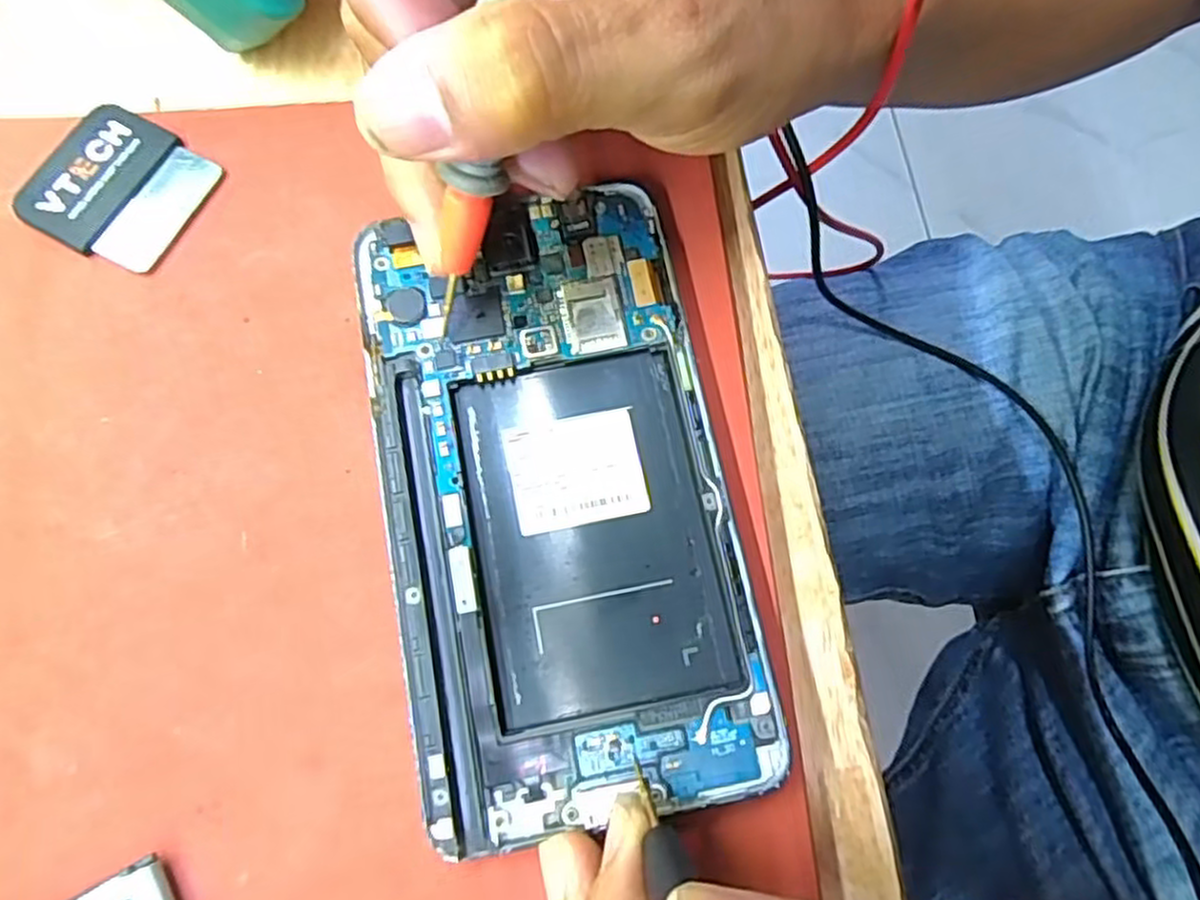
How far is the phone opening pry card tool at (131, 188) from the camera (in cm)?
19.8
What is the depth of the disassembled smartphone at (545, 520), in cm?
17.5
